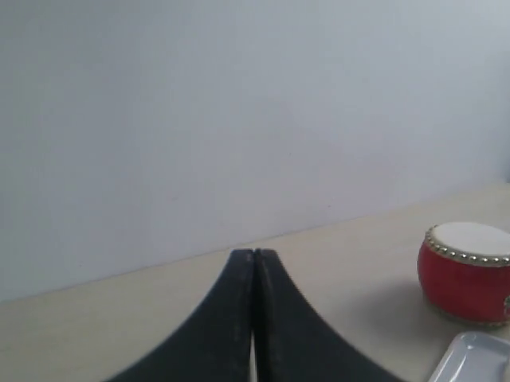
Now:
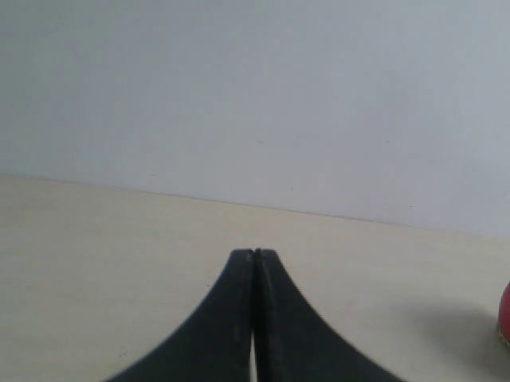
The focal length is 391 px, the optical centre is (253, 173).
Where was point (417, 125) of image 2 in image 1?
[307, 138]
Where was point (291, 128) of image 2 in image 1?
[197, 178]
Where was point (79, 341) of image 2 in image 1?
out of view
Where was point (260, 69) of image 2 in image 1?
[148, 137]
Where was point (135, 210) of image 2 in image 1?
[70, 311]
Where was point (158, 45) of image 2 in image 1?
[41, 148]
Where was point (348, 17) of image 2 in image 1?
[212, 69]
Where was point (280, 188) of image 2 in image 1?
[207, 234]
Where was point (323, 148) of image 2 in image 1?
[234, 185]
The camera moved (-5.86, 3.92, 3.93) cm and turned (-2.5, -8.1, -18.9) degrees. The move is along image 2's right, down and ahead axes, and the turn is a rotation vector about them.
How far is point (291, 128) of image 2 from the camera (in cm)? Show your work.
Same point in image 1: (197, 178)
Lens distortion: small
With the camera's turn undone = (197, 178) rotated by (2.5, 8.1, 18.9) degrees = (256, 152)
Parallax in x = 256 − 291 = -35 px
Pixels from centre = 256 − 253 = 3 px
Depth = (focal length × move right − pixels from centre × move ahead) ÷ parallax = (391 × (-5.86) − 3 × 3.93) ÷ (-35) = (-2291.26 − 11.79) ÷ (-35) = -2303.05 ÷ (-35) = 65.8 cm
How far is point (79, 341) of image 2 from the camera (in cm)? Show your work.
Same point in image 1: out of view, so can't triangulate
Depth by eye ≈ 36.3 cm
